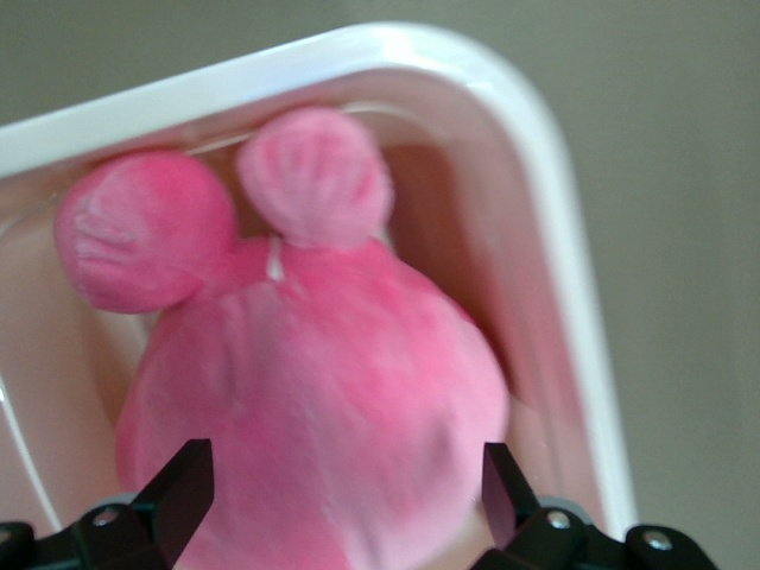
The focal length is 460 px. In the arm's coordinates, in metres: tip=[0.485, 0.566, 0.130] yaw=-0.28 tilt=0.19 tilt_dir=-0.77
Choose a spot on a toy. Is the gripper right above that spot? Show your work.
Toy: at (344, 391)
Going straight down, the gripper lands at: (350, 441)
Offset right in the picture ≈ -0.001 m
Offset up in the picture ≈ 0.019 m
Picture right, in the arm's axes = (cos(yaw), sin(yaw)) = (cos(-0.28), sin(-0.28)) = (0.961, -0.276)
Picture up, in the arm's axes = (-sin(yaw), cos(yaw)) = (0.276, 0.961)
Move = offset right × picture right + offset up × picture up = -0.001 × (0.961, -0.276) + 0.019 × (0.276, 0.961) = (0.004, 0.019) m
Goal = tip + move = (0.485, 0.566) + (0.004, 0.019) = (0.489, 0.585) m
Distance to move = √(0.004² + 0.019²) = 0.019 m
Lined up (within 0.02 m)? 0.019 < 0.02, so yes
